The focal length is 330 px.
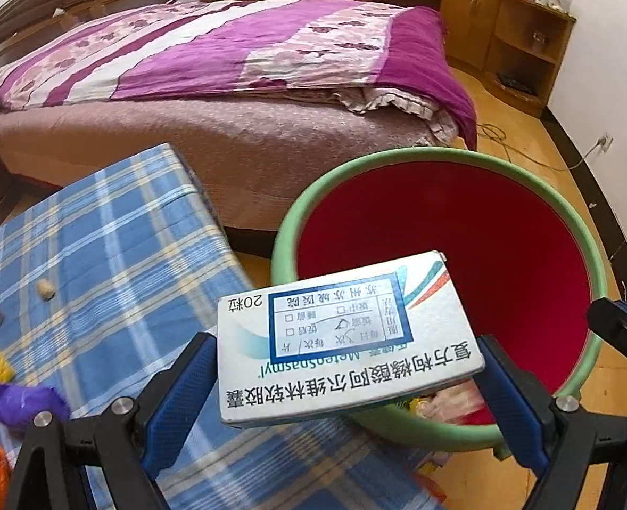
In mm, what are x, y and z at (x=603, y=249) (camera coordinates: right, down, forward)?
(1210, -14, 972)

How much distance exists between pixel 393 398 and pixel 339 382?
0.057ft

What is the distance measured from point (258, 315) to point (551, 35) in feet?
8.275

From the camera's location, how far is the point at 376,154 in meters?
0.264

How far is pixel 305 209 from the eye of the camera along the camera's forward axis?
22.2 centimetres

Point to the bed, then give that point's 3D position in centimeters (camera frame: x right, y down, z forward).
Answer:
(224,52), at (-22.4, -47.6, 65.3)

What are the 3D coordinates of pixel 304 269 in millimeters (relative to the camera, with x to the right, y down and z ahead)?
(-6, 10, 218)

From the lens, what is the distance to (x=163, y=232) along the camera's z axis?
0.828 feet

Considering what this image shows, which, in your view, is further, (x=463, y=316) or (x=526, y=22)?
(x=526, y=22)

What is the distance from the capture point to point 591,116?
1100 millimetres

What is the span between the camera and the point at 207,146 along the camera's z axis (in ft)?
2.089

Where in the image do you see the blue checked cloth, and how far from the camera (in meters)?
(102, 240), 0.247 meters

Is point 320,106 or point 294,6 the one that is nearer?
point 320,106

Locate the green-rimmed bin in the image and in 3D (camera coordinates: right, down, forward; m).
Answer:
[586,234], at (0.215, -0.015, 0.192)

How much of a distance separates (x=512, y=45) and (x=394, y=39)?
1.581 m

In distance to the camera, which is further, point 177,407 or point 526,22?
point 526,22

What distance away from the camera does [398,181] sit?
0.282m

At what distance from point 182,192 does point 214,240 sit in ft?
0.252

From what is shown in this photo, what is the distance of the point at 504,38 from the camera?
5.359 ft

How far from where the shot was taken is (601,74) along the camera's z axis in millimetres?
963
